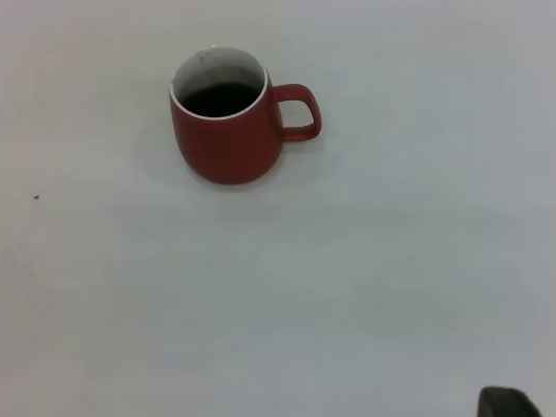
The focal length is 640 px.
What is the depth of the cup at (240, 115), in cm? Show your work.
Physical size ≈ 11.2 cm
Edges: (196, 54), (274, 162)
Size in the image = √((274 − 196)² + (162 − 54)²) = 133 px
Distance from the camera = focal length × physical size / size in the image = 640 × 11.2 / 133 = 53.9 cm
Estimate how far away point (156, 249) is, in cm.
54.6
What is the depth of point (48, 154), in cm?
59.7
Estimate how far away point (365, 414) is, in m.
0.475
